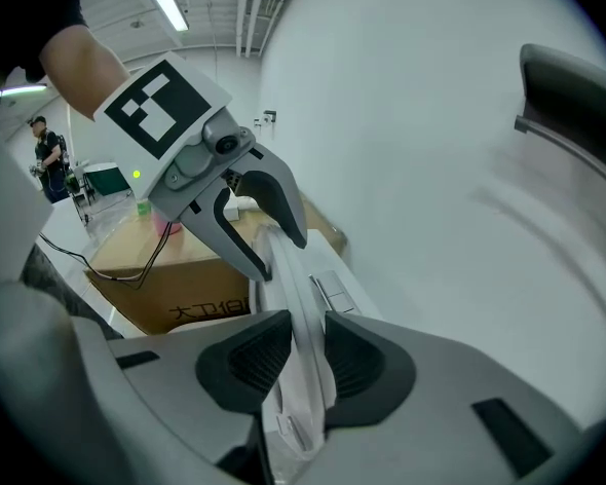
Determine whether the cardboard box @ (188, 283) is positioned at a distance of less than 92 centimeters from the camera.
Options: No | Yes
Yes
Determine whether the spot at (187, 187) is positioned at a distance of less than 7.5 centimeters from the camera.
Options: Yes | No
No
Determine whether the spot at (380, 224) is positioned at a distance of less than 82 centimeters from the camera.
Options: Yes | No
Yes
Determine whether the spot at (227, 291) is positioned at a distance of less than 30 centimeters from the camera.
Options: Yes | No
No
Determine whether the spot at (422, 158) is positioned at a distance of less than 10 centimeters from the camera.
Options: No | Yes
No
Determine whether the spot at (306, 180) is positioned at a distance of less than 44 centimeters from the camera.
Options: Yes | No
No
